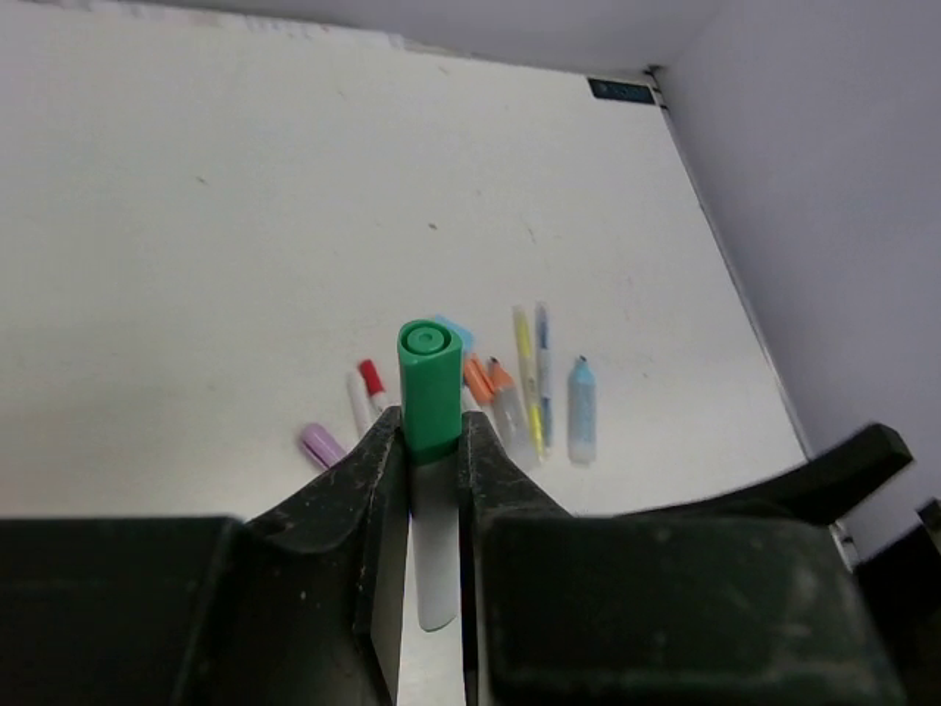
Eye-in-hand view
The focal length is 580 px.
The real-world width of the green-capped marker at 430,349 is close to 0.012 m.
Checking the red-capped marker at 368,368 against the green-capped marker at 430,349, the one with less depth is the green-capped marker.
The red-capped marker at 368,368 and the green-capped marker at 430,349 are 0.367 m apart.
